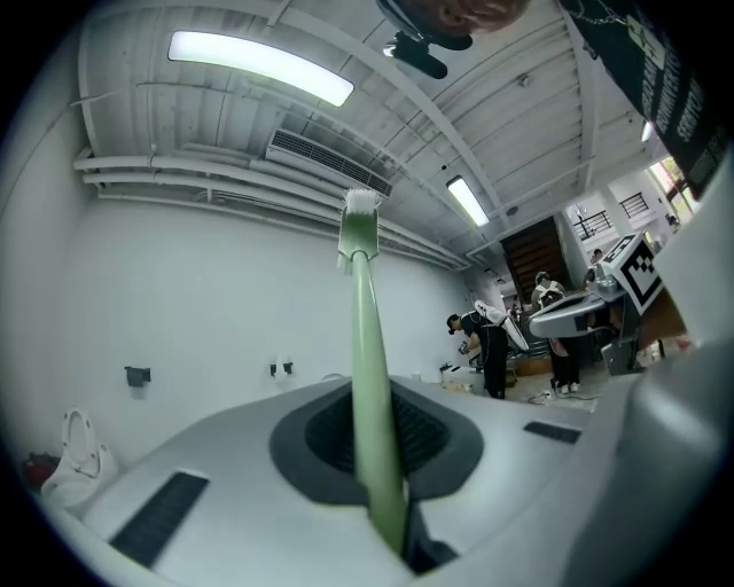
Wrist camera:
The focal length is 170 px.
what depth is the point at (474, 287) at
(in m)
4.975 meters
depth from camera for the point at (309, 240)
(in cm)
184.1 centimeters
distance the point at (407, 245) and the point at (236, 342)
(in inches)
96.4 inches
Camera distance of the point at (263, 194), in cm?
124.7 centimeters
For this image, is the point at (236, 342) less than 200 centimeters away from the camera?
yes
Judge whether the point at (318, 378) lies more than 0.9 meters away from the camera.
yes
